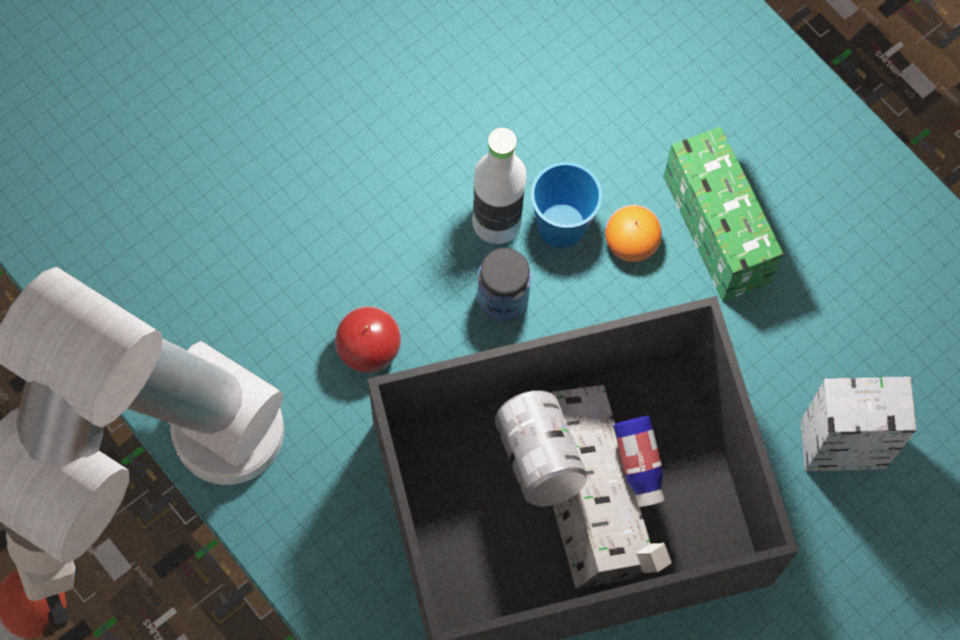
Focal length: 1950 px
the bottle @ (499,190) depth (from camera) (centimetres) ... 223
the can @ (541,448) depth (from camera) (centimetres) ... 212
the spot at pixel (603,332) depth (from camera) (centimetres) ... 216
